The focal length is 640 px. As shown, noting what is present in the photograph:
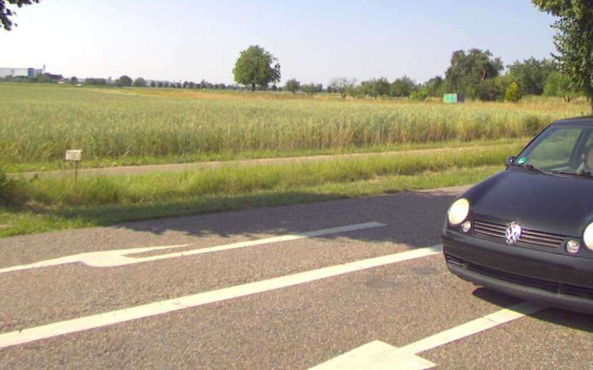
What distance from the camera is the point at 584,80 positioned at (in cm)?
2027

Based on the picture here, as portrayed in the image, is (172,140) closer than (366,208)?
No

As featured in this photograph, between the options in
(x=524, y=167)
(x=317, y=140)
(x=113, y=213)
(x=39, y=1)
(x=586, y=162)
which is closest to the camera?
(x=524, y=167)

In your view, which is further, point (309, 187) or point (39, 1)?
point (309, 187)

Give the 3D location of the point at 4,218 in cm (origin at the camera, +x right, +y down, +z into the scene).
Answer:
(-356, 38, 805)

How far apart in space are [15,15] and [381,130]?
14866mm

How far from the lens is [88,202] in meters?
10.1

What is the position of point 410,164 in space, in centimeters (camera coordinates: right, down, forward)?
(272, -47, 1526)

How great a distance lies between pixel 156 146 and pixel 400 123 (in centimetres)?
965

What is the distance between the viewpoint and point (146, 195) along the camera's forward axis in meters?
10.7

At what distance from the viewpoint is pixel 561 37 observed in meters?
21.1

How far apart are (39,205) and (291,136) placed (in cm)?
1116

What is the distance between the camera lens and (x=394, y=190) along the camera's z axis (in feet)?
36.8

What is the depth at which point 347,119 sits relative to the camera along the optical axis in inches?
844

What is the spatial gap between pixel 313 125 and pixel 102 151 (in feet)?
22.7

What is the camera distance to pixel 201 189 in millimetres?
11492

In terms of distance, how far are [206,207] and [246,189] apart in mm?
2847

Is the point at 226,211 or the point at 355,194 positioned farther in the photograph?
the point at 355,194

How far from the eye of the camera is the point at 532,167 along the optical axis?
5393 mm

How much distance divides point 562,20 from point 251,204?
1499cm

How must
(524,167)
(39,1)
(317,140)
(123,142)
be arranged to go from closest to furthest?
1. (524,167)
2. (39,1)
3. (123,142)
4. (317,140)

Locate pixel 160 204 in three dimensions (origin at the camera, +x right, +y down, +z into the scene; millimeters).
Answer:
(-1897, 251, 9135)

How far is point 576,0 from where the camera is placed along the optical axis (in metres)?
18.9
